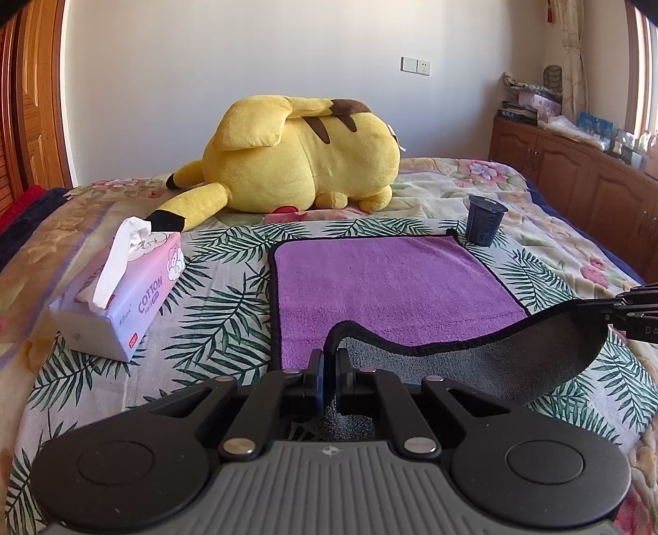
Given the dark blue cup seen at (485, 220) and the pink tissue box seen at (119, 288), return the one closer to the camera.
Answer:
The pink tissue box
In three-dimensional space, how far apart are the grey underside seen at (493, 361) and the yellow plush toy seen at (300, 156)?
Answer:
0.430 meters
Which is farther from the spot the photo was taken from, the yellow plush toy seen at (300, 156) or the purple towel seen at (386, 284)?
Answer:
The yellow plush toy
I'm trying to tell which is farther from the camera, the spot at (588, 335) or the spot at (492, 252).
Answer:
The spot at (492, 252)
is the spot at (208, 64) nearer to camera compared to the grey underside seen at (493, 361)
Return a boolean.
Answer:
False
